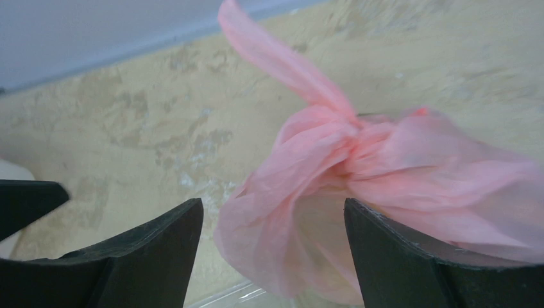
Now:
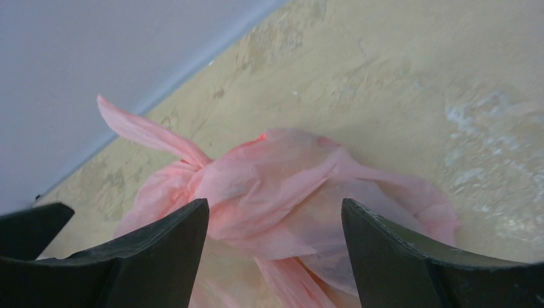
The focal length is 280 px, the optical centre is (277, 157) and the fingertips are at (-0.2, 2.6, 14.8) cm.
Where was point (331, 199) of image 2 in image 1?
[518, 195]
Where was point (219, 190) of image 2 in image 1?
[411, 155]
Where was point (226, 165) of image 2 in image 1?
[420, 131]
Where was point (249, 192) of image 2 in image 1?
[444, 166]
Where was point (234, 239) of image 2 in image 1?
[408, 209]
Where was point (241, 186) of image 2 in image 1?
[436, 157]
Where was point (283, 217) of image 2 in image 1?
[474, 202]
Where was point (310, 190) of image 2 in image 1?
[505, 182]
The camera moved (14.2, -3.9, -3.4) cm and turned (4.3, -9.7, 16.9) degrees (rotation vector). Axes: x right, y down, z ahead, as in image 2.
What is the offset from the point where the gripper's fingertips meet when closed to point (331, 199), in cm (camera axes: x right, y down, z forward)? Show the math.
In image 1: (518, 195)
Lens distortion: small
With the camera's turn undone = (518, 195) rotated by (-4.3, 9.7, -16.9) degrees = (621, 132)
Disparity in x = 621 - 331 = 290 px
Pixels from centre = 621 - 277 = 344 px
Depth = (focal length * move right - pixels from centre * move ahead) / disparity = (280 * 14.2 - 344 * (-3.4)) / 290 = (3976 - (-1169.6)) / 290 = 5145.6 / 290 = 17.7 cm
Right of the camera = (x - centre x) * depth / focal length = (331 - 277) * 17.7 / 280 = 3.4 cm
Down from the camera = (y - centre y) * depth / focal length = (199 - 157) * 17.7 / 280 = 2.7 cm
From the fingertips = (right, down, depth) - fingertips = (3.4, 2.7, 17.7) - (-0.2, 2.6, 14.8) = (3.6, 0.1, 2.9) cm
Between the fingers? no
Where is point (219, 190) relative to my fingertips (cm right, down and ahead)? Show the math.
In image 1: (411, 155)
Lens distortion: small
With the camera's turn undone = (411, 155) rotated by (-4.3, 9.7, -16.9) degrees = (470, 126)
Disparity in x = 470 - 219 = 251 px
Pixels from centre = 470 - 277 = 193 px
Depth = (focal length * move right - pixels from centre * move ahead) / disparity = (280 * 14.2 - 193 * (-3.4)) / 251 = (3976 - (-656.2)) / 251 = 4632.2 / 251 = 18.5 cm
Right of the camera = (x - centre x) * depth / focal length = (219 - 277) * 18.5 / 280 = -3.8 cm
Down from the camera = (y - centre y) * depth / focal length = (190 - 157) * 18.5 / 280 = 2.2 cm
From the fingertips = (right, down, depth) - fingertips = (-3.8, 2.2, 18.5) - (-0.2, 2.6, 14.8) = (-3.6, -0.4, 3.7) cm
Between the fingers? no
